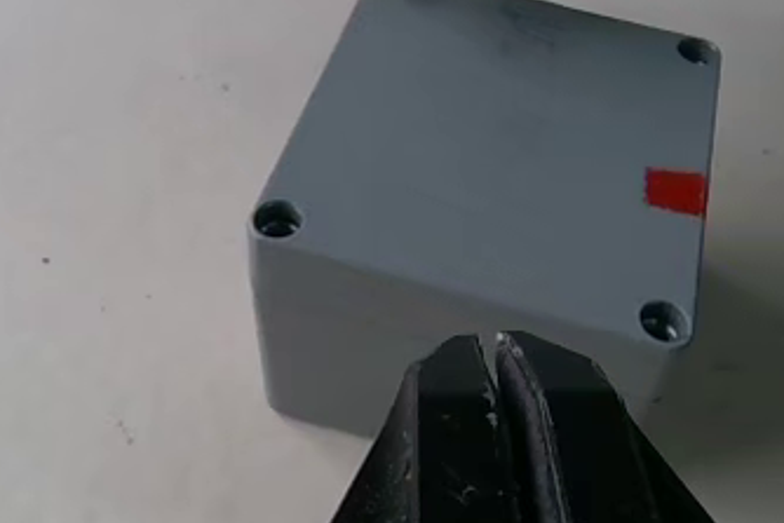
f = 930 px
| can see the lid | Y |
